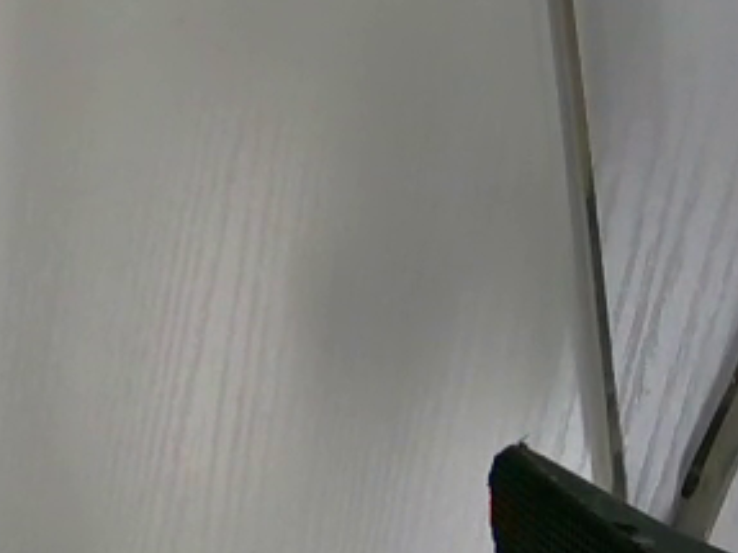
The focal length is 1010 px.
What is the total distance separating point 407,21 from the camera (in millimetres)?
259

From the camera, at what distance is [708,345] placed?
10.19 inches

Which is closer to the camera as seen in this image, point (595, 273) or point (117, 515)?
point (595, 273)

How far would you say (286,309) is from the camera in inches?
10.62

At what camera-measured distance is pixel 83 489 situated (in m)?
0.28

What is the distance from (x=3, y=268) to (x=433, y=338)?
122 mm

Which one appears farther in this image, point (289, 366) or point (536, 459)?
point (289, 366)

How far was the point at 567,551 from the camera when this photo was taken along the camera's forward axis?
126 millimetres

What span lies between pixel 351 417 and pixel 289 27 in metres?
0.10

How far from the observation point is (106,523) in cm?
28.2

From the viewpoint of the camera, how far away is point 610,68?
0.837 ft

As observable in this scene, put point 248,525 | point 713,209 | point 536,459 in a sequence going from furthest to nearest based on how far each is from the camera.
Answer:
1. point 248,525
2. point 713,209
3. point 536,459

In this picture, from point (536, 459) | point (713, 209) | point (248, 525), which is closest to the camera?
point (536, 459)

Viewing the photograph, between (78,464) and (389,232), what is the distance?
0.365ft

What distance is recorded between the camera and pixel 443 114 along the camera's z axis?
0.854ft

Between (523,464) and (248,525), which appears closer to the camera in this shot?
(523,464)

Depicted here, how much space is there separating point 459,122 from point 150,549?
0.478ft

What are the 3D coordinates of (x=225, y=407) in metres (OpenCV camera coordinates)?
(-0.040, 0.036, 0.275)

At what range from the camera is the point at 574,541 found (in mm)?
124

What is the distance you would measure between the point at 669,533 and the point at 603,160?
153 millimetres

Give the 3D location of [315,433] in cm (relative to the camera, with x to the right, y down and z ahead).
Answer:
(-1.5, 4.3, 27.3)

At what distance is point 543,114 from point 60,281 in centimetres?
13.6

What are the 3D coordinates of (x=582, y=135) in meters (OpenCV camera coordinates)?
(0.050, -0.034, 0.256)
